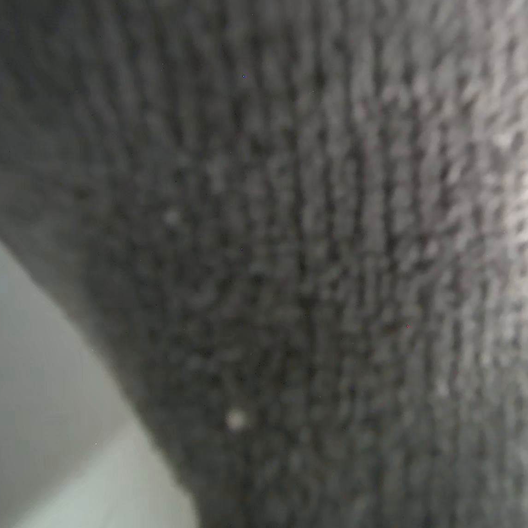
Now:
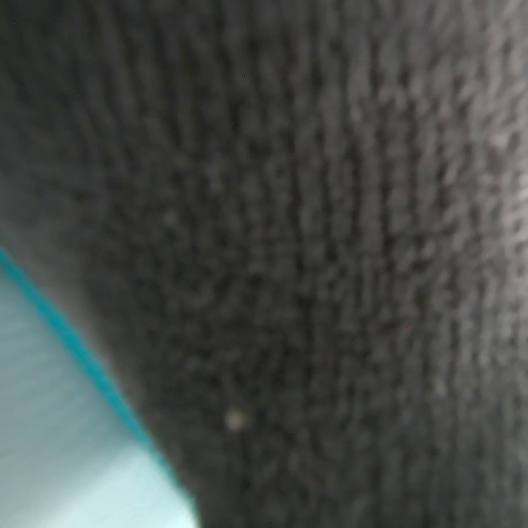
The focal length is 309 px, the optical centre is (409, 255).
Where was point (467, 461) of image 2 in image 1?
moved
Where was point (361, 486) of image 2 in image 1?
moved
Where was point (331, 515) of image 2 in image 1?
on the gripper
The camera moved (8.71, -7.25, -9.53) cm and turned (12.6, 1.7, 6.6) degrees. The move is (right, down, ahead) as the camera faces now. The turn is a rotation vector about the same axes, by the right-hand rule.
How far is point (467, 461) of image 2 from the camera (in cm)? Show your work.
In image 1: it moved, so can't triangulate
Depth ≈ 5.9 cm
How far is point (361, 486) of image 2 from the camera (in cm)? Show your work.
In image 1: it moved, so can't triangulate
Depth ≈ 5.7 cm
